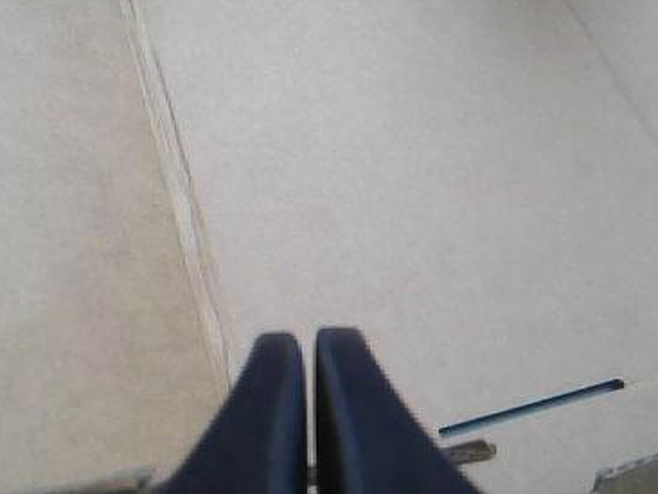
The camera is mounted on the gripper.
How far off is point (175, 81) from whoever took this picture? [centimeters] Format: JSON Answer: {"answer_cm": 32.4}
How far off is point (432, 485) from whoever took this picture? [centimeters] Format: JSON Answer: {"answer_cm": 8.1}
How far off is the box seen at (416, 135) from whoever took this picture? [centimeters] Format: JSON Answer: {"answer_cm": 32.2}
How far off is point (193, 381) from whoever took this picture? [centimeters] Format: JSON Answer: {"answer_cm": 26.4}
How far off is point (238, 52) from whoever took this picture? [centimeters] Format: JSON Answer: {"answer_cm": 33.4}
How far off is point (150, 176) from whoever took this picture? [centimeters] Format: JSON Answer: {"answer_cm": 29.9}
